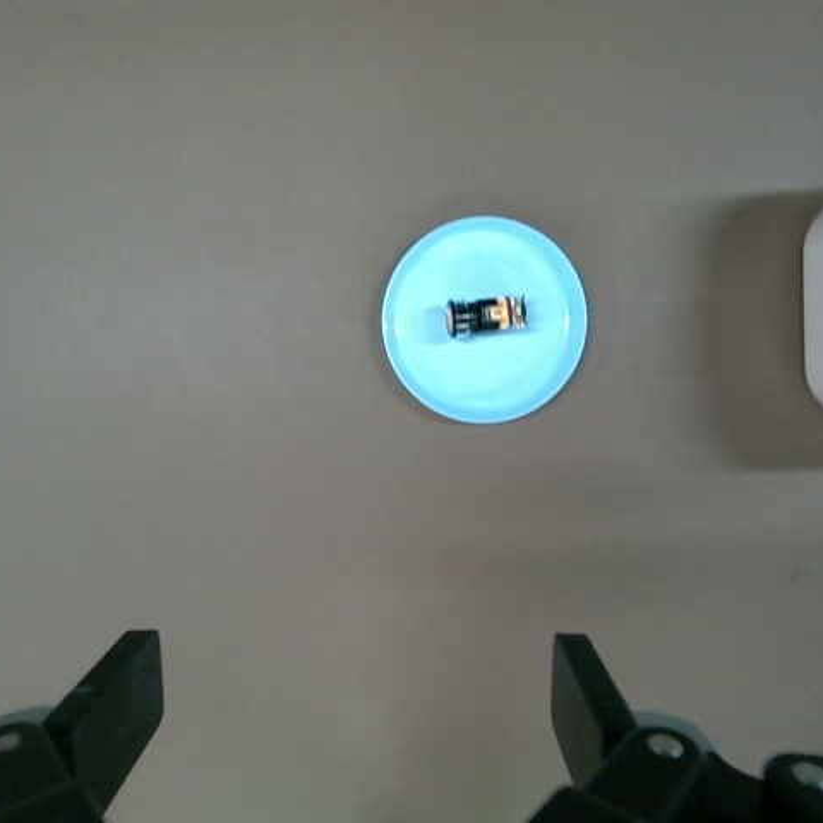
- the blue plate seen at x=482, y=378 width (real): 7 inches
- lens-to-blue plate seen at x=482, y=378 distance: 24 inches
